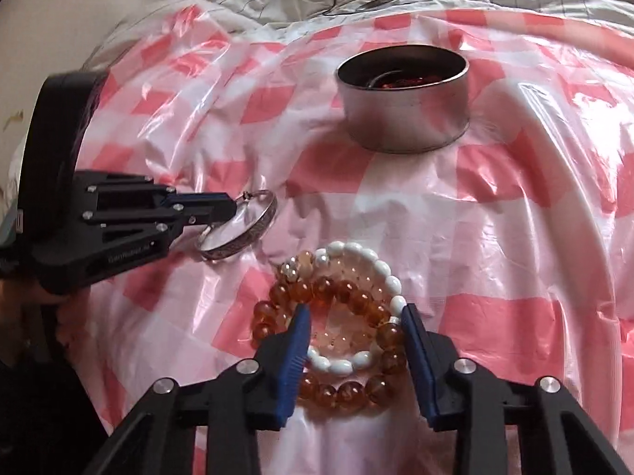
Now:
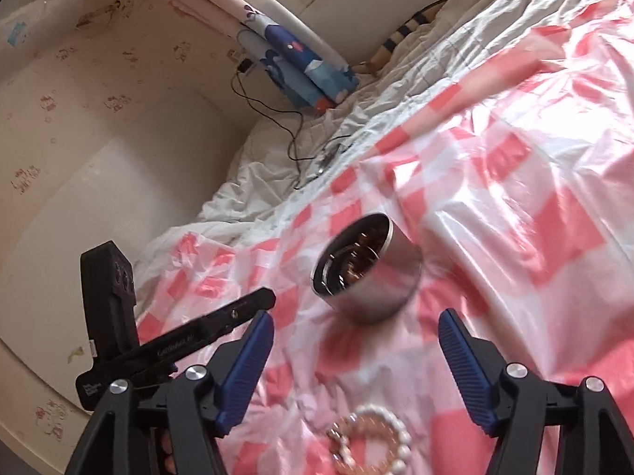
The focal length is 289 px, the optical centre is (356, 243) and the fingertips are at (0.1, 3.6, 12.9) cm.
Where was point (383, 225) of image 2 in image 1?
[458, 60]
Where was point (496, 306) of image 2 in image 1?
[567, 199]
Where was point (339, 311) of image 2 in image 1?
[351, 118]
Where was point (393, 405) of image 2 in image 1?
[394, 256]
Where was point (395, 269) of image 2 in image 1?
[444, 109]
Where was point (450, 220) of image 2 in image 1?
[533, 97]
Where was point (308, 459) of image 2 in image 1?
[240, 293]
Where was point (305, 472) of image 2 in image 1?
[231, 312]
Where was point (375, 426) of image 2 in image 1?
[354, 275]
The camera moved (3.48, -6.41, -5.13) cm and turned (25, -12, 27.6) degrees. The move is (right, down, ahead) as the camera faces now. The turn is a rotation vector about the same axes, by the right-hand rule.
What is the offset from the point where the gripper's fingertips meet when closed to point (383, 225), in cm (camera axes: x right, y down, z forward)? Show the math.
In image 1: (458, 60)
Lens distortion: too large to triangulate
Depth ≈ 27.1 cm
Right of the camera = (x - centre x) * depth / focal length = (383 - 356) * 27.1 / 289 = 2.5 cm
Down from the camera = (y - centre y) * depth / focal length = (225 - 243) * 27.1 / 289 = -1.7 cm
From the fingertips = (right, down, depth) - fingertips = (2.5, -1.7, 27.1) - (0.1, 3.6, 12.9) = (2.4, -5.3, 14.2) cm
Between the fingers? no
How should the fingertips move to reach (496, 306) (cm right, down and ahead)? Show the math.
In image 1: (567, 199)
Lens distortion: too large to triangulate
Depth ≈ 15.0 cm
Right of the camera ≈ 8.1 cm
Down from the camera ≈ 3.7 cm
From the fingertips = (right, down, depth) - fingertips = (8.1, 3.7, 15.0) - (0.1, 3.6, 12.9) = (8.0, 0.1, 2.1) cm
Between the fingers? no
